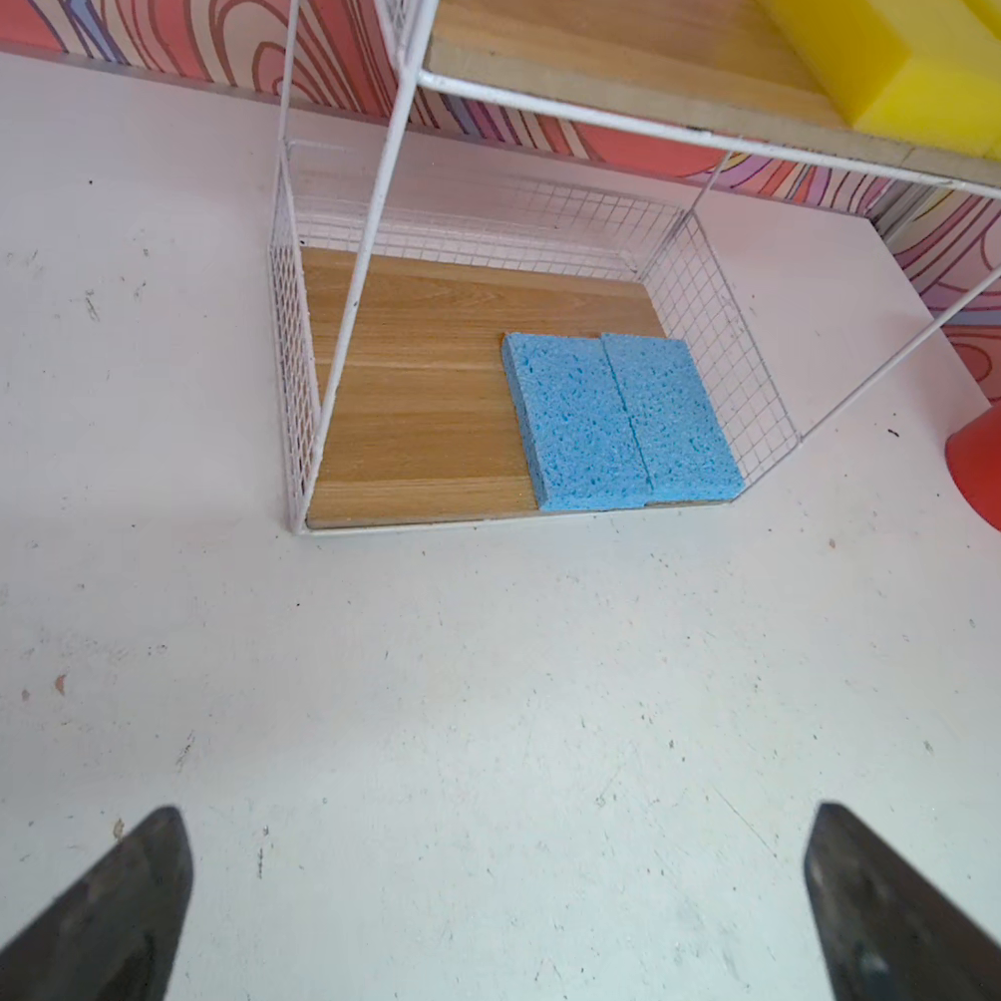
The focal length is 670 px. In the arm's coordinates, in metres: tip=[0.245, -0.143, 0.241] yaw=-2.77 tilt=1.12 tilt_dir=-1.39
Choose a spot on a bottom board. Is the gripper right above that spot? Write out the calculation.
Bottom board: pixel (427, 446)
Going straight down, the gripper lands at: (279, 939)
Offset right in the picture ~ 0.043 m
Offset up in the picture ~ 0.228 m
Picture right, in the arm's axes = (cos(yaw), sin(yaw)) = (cos(-2.77), sin(-2.77)) = (-0.932, -0.363)
Picture up, in the arm's axes = (-sin(yaw), cos(yaw)) = (0.363, -0.932)
Move = offset right * picture right + offset up * picture up = 0.043 * (-0.932, -0.363) + 0.228 * (0.363, -0.932) = (0.043, -0.228) m
Goal = tip + move = (0.245, -0.143) + (0.043, -0.228) = (0.288, -0.371) m
Distance to move = sqrt(0.043**2 + (-0.228)**2) = 0.232 m
Lined up (within 0.02 m)? 0.232 >= 0.02, so no
